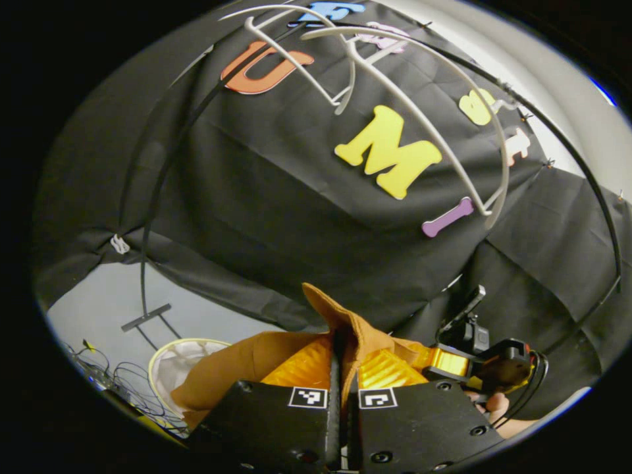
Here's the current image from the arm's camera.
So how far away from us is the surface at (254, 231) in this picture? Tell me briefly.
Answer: 76.7 cm, roughly.
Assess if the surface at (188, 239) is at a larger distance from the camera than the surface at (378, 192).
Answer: Yes.
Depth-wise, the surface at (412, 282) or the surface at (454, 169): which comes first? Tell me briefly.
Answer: The surface at (454, 169), I think.
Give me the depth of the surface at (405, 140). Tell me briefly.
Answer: I'd say 59.3 cm.
